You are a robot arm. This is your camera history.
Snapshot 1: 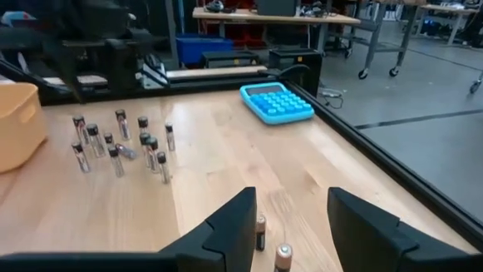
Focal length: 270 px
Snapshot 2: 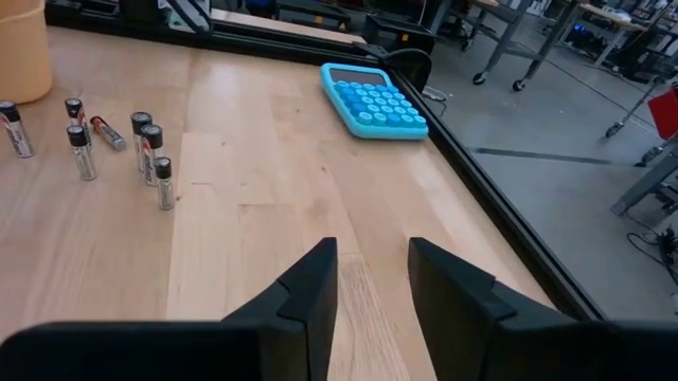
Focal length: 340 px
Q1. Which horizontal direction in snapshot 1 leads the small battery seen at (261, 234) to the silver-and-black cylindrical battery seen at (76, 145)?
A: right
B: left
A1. B: left

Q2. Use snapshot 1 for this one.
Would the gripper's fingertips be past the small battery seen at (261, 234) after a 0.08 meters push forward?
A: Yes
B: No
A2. B: No

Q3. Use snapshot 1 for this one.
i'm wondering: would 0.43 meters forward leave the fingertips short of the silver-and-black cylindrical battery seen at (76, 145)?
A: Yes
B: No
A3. B: No

